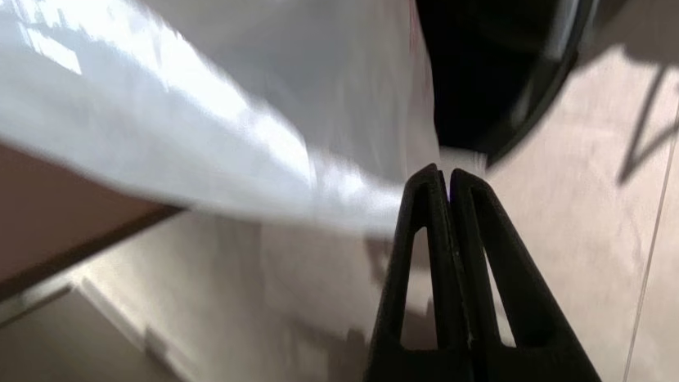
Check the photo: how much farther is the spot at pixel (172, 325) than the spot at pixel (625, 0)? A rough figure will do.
81 centimetres
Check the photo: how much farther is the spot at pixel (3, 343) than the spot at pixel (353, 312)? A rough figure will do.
54 centimetres
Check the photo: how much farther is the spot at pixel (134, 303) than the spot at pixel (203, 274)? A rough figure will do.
28 centimetres
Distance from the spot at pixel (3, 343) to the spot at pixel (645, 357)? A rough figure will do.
137 centimetres
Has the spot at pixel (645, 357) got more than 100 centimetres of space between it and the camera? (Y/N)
N
